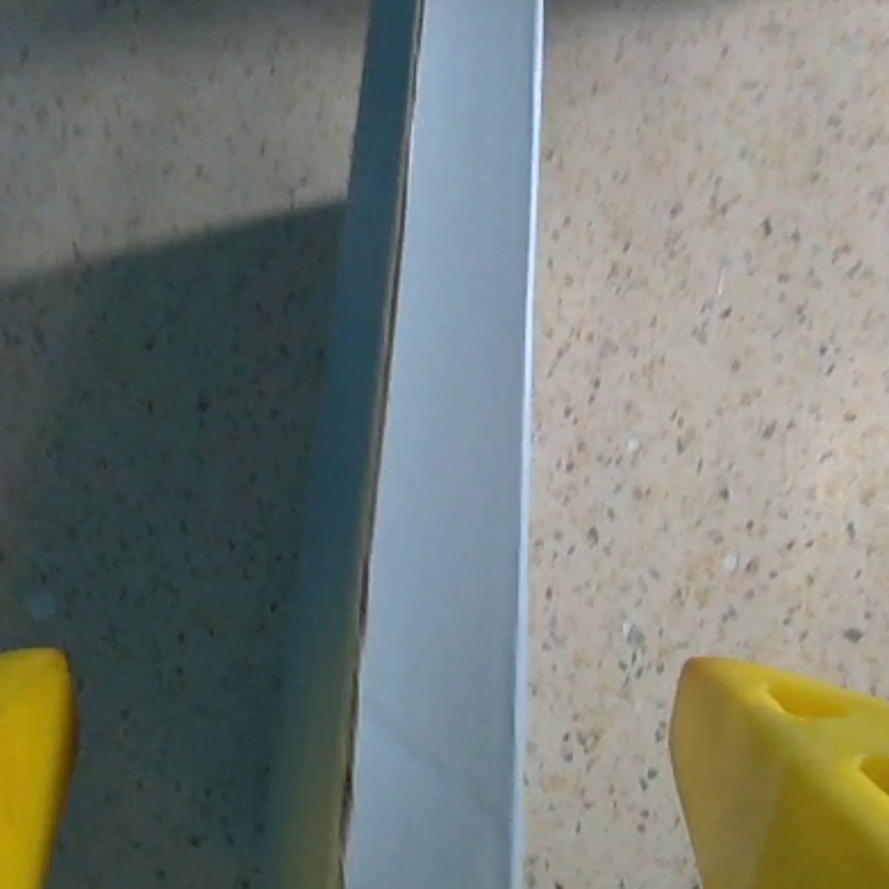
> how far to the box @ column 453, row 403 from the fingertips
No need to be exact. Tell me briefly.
From the fingertips, the distance to the box @ column 453, row 403 comes to 4 cm.
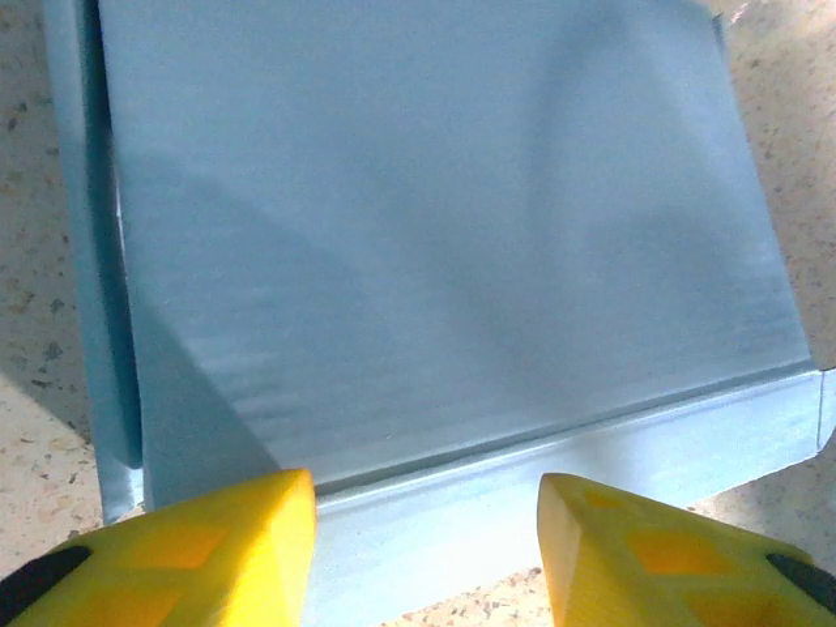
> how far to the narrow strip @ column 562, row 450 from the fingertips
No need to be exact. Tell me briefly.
From the fingertips, the distance to the narrow strip @ column 562, row 450 comes to 4 cm.
